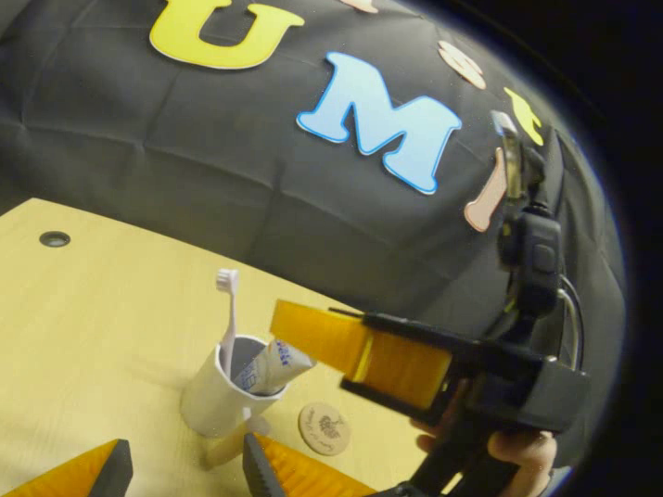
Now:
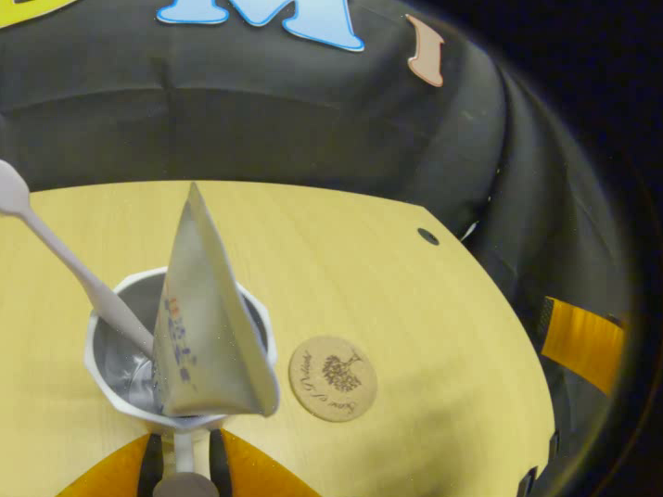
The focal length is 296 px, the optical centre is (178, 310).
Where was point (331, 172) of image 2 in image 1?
[361, 291]
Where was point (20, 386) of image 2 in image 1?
[128, 372]
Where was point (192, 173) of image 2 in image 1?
[261, 263]
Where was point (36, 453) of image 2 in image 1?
[130, 421]
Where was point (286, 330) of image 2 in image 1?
[301, 394]
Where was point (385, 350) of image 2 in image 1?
[358, 421]
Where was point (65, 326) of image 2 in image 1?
[167, 344]
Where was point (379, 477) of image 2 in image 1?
hidden
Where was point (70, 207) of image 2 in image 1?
[173, 256]
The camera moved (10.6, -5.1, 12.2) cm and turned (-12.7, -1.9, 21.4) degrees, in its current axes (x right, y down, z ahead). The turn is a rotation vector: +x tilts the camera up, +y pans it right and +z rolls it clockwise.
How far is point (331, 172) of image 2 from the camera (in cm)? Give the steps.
In image 1: (361, 291)
Lens distortion: too large to triangulate
Depth by eye ~ 47.6 cm
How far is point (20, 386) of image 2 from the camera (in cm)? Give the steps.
In image 1: (128, 372)
Lens distortion: too large to triangulate
Depth by eye ~ 21.8 cm
